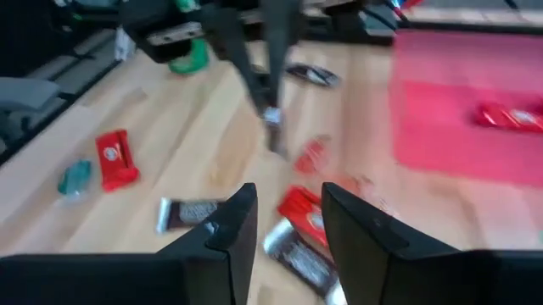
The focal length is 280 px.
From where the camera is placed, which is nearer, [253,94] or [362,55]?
[253,94]

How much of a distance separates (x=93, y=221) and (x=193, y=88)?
0.222 meters

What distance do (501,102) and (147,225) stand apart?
17.35 inches

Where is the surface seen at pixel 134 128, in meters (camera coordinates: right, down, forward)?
(-0.171, -0.029, 0.348)

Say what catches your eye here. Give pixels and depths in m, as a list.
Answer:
- red candy (302, 207): 0.245 m

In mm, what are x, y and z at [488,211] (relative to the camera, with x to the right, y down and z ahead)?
(197, 54, 247)

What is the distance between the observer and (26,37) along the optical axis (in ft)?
6.777

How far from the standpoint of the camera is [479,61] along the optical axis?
0.361m

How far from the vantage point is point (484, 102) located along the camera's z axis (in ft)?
1.068

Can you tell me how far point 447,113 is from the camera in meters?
0.342

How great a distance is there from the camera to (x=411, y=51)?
368 mm

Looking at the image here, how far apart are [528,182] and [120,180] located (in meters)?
0.398

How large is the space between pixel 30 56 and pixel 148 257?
2873 mm

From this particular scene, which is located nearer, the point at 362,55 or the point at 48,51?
the point at 362,55

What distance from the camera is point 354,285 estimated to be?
78 mm

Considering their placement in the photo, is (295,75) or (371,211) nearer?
(371,211)

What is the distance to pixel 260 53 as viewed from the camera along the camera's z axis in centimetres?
45.9

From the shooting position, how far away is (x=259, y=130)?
0.335 metres
